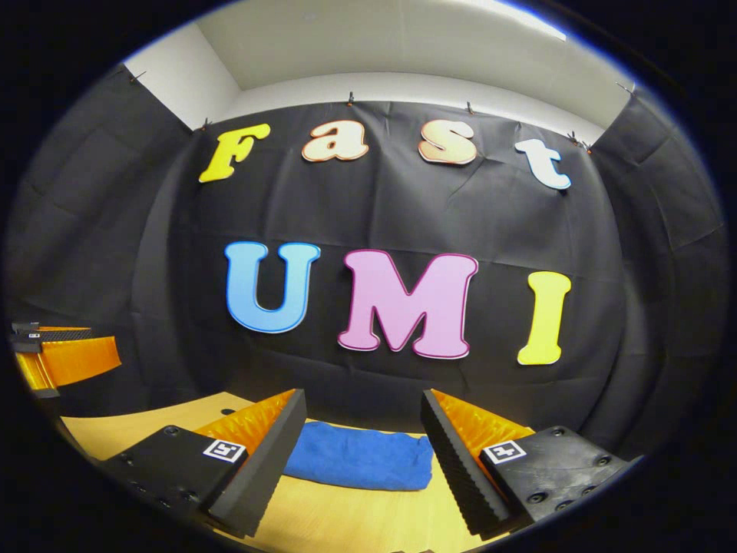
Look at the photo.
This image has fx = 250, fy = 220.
How far is the spot at pixel <394, 318> to the spot at pixel <324, 412> in cm? ~41.1 centimetres
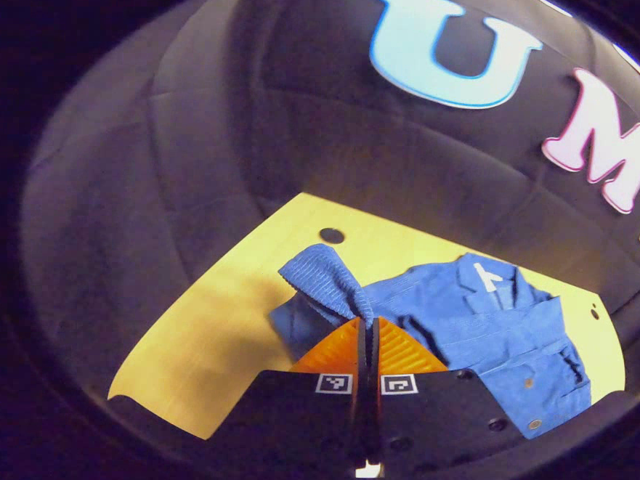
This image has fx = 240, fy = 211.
How far is the spot at pixel <288, 213> to the spot at pixel <283, 186> in cm? ~10.9 centimetres
